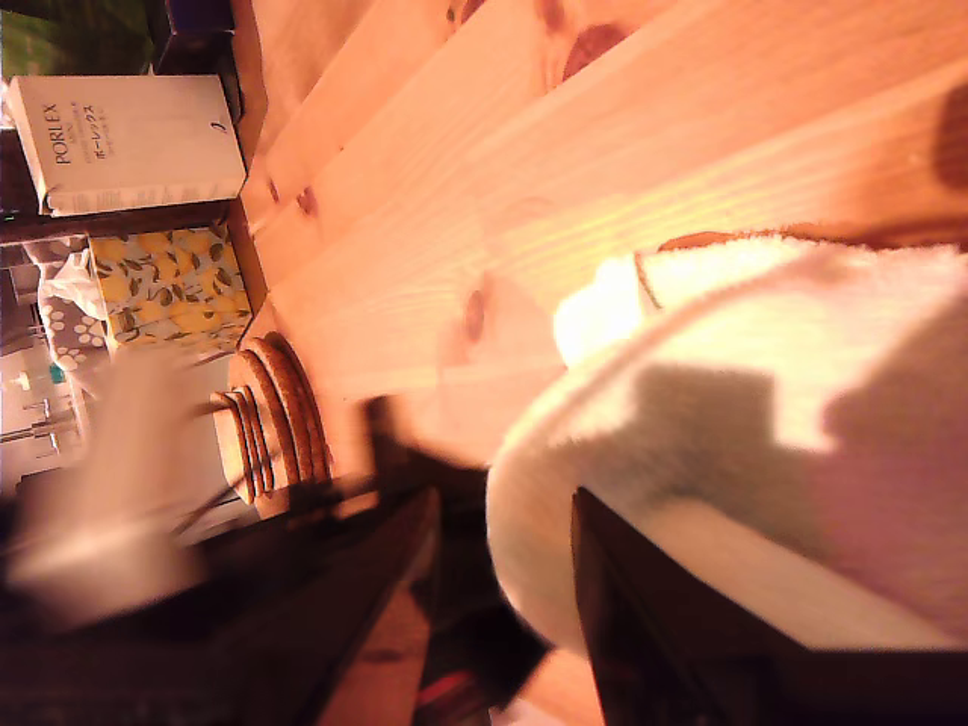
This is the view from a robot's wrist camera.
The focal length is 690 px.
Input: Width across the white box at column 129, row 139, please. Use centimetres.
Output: 10.8 centimetres.
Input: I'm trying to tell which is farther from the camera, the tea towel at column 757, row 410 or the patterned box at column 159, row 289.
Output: The patterned box.
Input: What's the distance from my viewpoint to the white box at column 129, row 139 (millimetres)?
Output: 567 millimetres.
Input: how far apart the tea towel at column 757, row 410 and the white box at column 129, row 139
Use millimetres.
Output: 561 millimetres.
